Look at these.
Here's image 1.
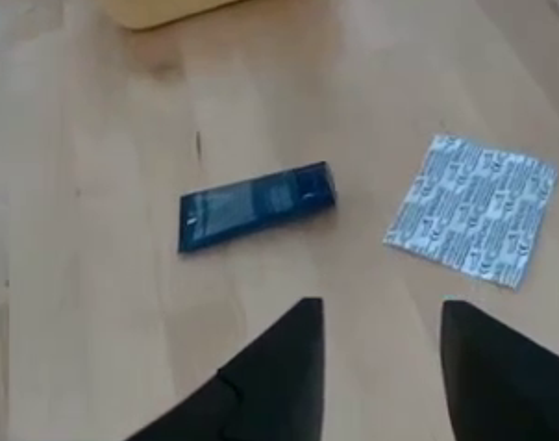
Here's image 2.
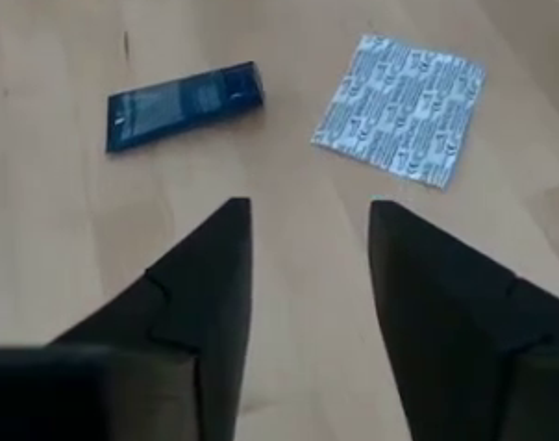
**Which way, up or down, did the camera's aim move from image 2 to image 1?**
up

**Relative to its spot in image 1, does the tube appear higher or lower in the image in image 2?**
higher

